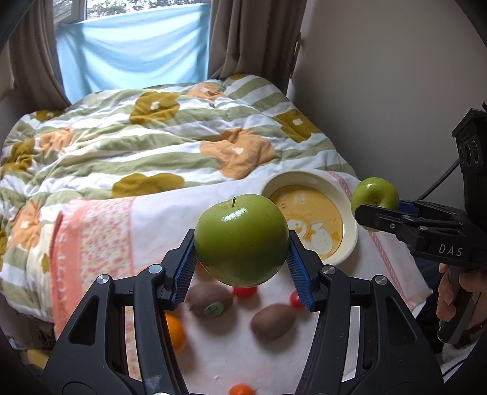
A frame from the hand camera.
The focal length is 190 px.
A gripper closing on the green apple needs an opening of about 5 centimetres.
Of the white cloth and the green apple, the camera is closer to the green apple.
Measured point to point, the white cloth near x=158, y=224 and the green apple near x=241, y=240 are 25 centimetres apart.
